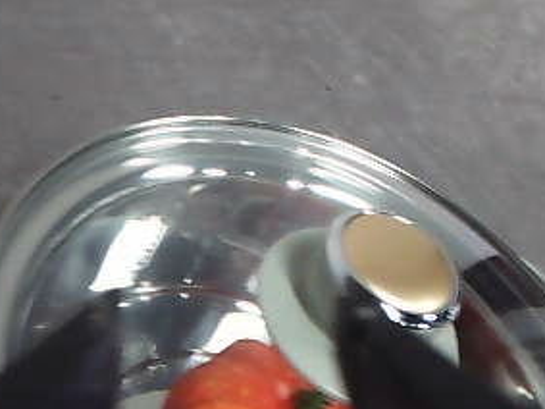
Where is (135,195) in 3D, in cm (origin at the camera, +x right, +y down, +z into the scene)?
(-5.4, -0.3, 34.3)

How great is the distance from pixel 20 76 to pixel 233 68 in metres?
0.170

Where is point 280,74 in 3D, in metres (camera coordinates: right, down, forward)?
(0.006, -0.102, 0.681)

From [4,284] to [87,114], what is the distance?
0.290 metres

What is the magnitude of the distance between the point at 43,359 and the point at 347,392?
1.69 inches

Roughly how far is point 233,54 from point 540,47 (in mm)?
376

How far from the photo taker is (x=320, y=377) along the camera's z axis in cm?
26.1

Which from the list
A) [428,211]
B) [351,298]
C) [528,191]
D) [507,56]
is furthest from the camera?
[507,56]

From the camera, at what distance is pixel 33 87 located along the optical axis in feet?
1.836

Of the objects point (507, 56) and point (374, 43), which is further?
point (507, 56)

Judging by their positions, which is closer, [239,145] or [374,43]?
[239,145]

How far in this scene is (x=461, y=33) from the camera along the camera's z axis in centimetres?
84.9

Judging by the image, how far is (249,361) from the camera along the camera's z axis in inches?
13.38

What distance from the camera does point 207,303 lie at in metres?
0.406

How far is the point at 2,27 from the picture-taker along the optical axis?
1.940 ft

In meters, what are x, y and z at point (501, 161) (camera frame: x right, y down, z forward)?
(0.185, -0.036, 0.715)

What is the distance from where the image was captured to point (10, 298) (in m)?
0.288

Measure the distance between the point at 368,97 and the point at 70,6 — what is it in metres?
0.246

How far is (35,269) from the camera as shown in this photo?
1.001ft

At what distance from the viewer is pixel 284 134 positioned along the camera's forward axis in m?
0.383

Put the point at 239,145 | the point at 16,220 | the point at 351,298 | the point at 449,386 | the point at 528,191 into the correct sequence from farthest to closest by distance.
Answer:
the point at 528,191
the point at 239,145
the point at 16,220
the point at 351,298
the point at 449,386

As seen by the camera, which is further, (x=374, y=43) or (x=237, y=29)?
(x=374, y=43)

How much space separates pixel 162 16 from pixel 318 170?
327 millimetres
